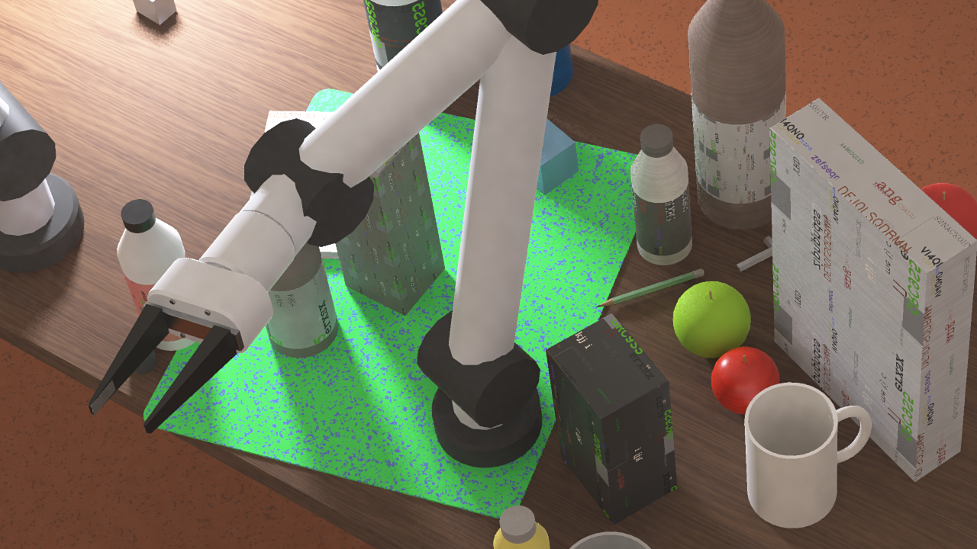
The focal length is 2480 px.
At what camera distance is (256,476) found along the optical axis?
231.3 centimetres

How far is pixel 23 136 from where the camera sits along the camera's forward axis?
2.35m

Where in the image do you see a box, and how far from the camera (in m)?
[870, 287], 2.080 m

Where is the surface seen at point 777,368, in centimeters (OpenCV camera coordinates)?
(26.4, 8.6, 226.6)

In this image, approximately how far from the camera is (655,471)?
2.20 m

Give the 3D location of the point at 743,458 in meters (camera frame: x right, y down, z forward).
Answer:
(0.232, 0.167, 2.250)

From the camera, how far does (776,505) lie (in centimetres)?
217.6

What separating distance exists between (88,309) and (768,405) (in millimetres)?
694

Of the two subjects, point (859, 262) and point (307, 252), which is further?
point (307, 252)

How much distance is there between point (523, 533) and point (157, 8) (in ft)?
2.77

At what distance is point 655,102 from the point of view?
2.53 m

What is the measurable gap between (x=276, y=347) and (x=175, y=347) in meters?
0.10

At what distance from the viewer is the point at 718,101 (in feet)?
7.46

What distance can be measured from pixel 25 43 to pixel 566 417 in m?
0.84

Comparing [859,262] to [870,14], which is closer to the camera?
[859,262]

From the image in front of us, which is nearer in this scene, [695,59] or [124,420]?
[695,59]

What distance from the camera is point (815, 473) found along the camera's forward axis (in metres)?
2.14

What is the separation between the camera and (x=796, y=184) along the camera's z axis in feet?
6.89
